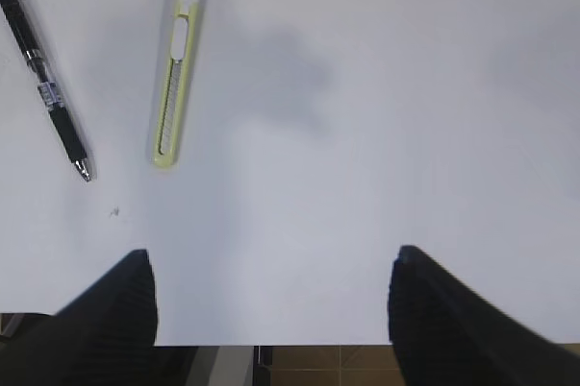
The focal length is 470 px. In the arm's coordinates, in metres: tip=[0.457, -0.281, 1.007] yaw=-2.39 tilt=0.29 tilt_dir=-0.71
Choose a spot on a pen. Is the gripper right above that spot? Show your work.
Pen: pixel (14, 14)
Where the gripper would land: (273, 158)
Gap right in the picture ≈ -0.173 m
Gap up in the picture ≈ 0.096 m
Picture right, in the arm's axes = (cos(yaw), sin(yaw)) = (cos(-2.39), sin(-2.39)) = (-0.731, -0.683)
Picture up, in the arm's axes = (-sin(yaw), cos(yaw)) = (0.683, -0.731)
Move = gap right · picture right + gap up · picture up = -0.173 · (-0.731, -0.683) + 0.096 · (0.683, -0.731) = (0.192, 0.048) m
Goal = tip + move = (0.457, -0.281) + (0.192, 0.048) = (0.649, -0.233) m
Distance to move = √(0.192² + 0.048²) = 0.198 m
Lined up (within 0.02 m)? 0.198 ≥ 0.02, so no
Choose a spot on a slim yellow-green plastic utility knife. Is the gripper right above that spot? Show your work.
Slim yellow-green plastic utility knife: pixel (174, 89)
Where the gripper would land: (273, 158)
Gap right in the picture ≈ -0.069 m
Gap up in the picture ≈ 0.048 m
Picture right, in the arm's axes = (cos(yaw), sin(yaw)) = (cos(-2.39), sin(-2.39)) = (-0.731, -0.683)
Picture up, in the arm's axes = (-sin(yaw), cos(yaw)) = (0.683, -0.731)
Move = gap right · picture right + gap up · picture up = -0.069 · (-0.731, -0.683) + 0.048 · (0.683, -0.731) = (0.083, 0.012) m
Goal = tip + move = (0.457, -0.281) + (0.083, 0.012) = (0.540, -0.269) m
Distance to move = √(0.083² + 0.012²) = 0.084 m
Lined up (within 0.02 m)? 0.084 ≥ 0.02, so no
